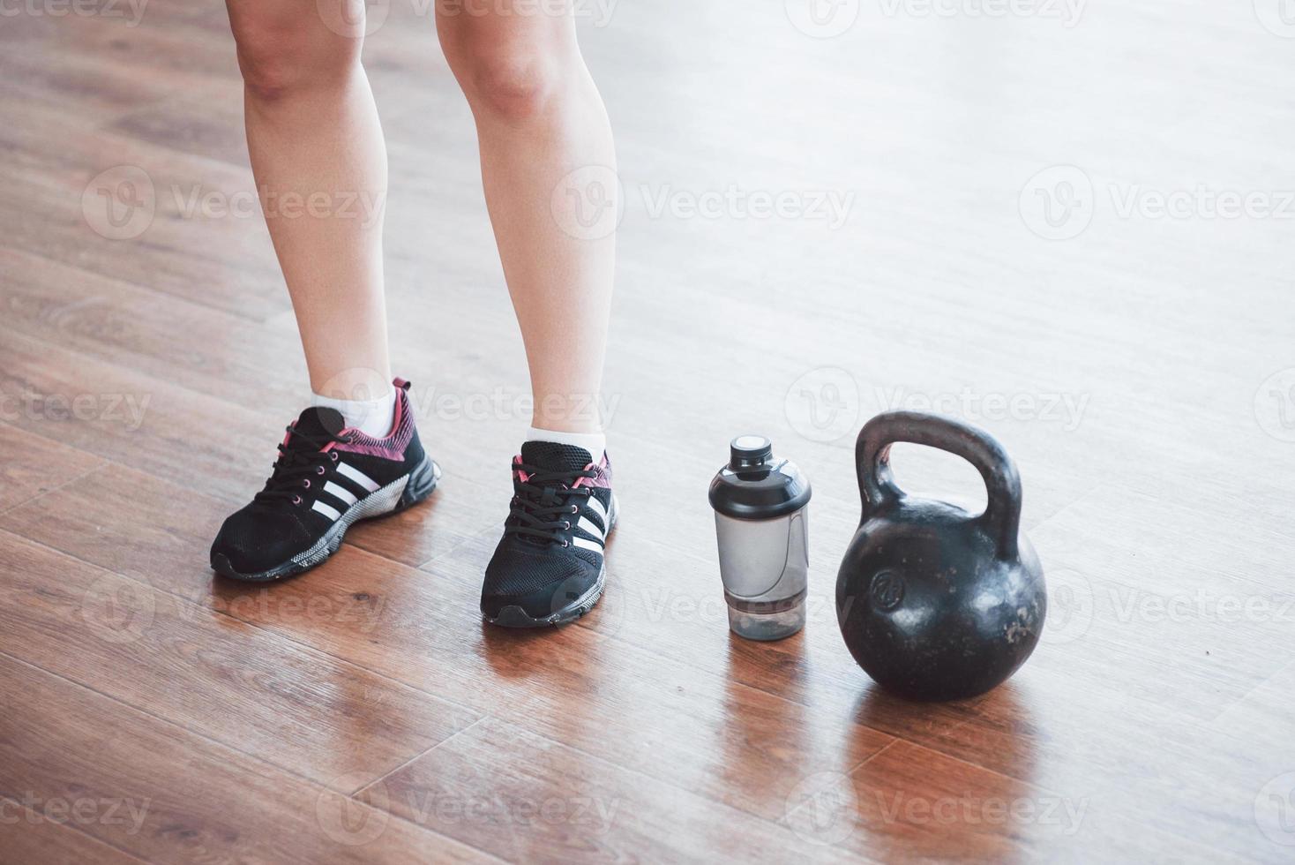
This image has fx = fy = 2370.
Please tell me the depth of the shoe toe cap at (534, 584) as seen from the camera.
7.1 ft

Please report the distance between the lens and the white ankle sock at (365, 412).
7.7 ft

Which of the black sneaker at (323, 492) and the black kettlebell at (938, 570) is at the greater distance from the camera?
the black sneaker

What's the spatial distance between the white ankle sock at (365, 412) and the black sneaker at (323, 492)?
0.3 ft

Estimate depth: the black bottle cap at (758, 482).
6.8 ft

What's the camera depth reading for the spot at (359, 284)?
7.6 ft

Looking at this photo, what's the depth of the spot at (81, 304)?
9.4 ft

